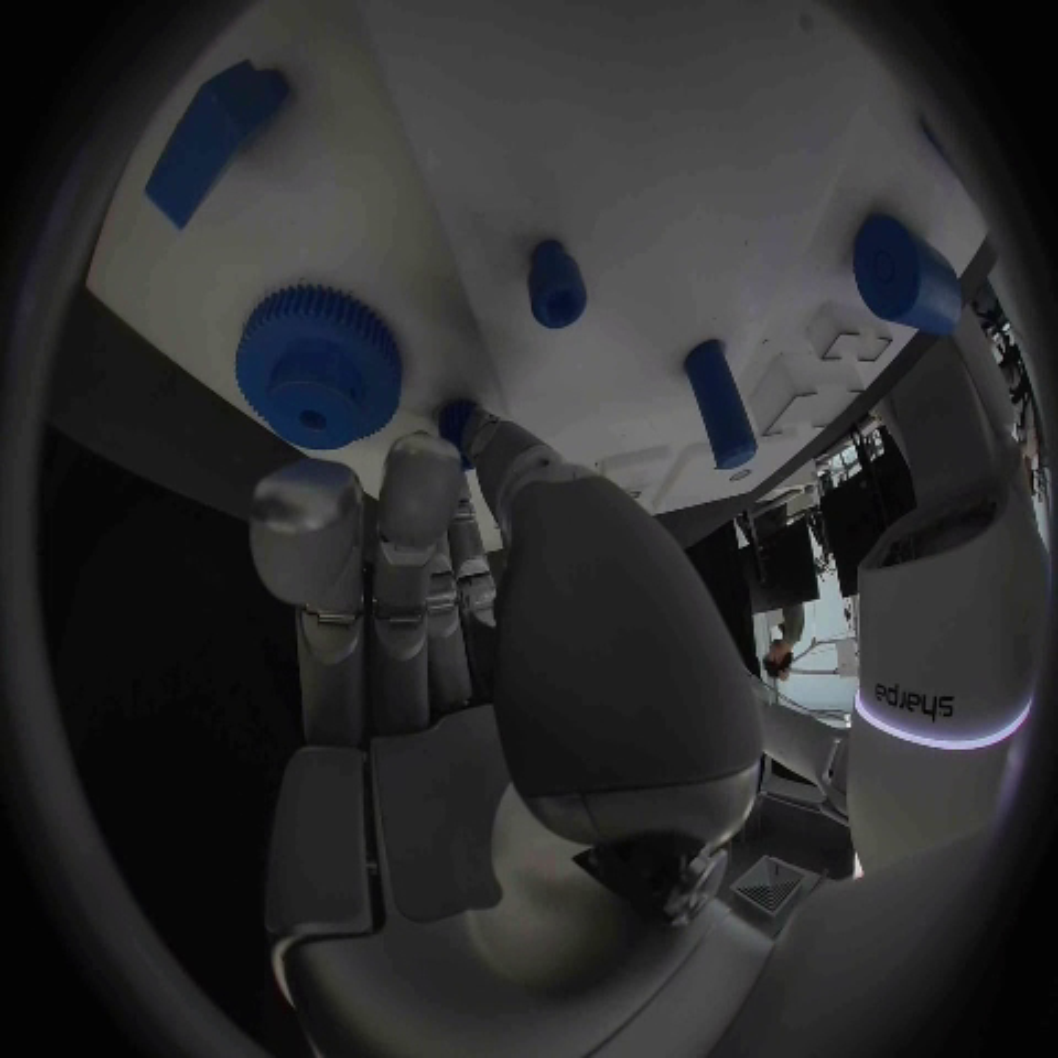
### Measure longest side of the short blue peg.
18 mm.

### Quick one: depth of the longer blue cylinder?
85 mm.

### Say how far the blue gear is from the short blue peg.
71 mm.

